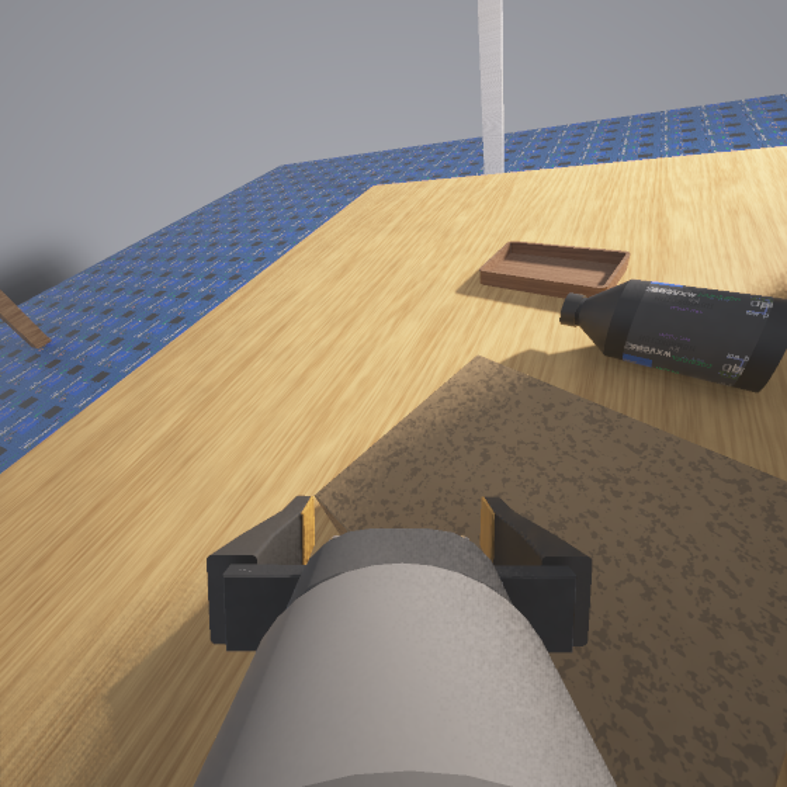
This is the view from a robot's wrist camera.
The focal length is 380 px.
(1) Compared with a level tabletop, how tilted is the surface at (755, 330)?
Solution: ~42 deg.
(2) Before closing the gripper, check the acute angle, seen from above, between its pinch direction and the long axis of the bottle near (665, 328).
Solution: ~39 deg.
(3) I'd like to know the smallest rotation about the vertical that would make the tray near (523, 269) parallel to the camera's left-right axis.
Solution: ~39 deg.
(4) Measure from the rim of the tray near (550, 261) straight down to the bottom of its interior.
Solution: ~1.6 cm.
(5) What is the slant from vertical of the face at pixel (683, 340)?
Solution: ~22 deg.
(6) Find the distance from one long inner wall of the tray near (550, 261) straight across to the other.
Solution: ~8.0 cm.
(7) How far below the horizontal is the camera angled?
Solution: ~42 deg.
